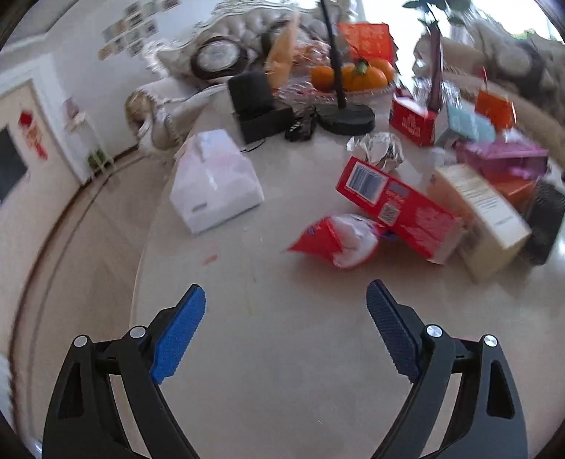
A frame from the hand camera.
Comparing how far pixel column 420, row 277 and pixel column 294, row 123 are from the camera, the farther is pixel column 294, row 123.
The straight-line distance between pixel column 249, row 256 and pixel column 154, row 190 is 1.894 m.
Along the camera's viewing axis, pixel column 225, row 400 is 0.117 m out.
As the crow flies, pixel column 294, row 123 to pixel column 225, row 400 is 0.399 m.
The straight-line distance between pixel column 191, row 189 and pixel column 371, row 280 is 0.179 m.
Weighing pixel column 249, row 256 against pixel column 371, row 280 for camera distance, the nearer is pixel column 371, row 280.
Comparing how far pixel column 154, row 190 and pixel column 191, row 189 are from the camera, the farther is pixel column 154, row 190.
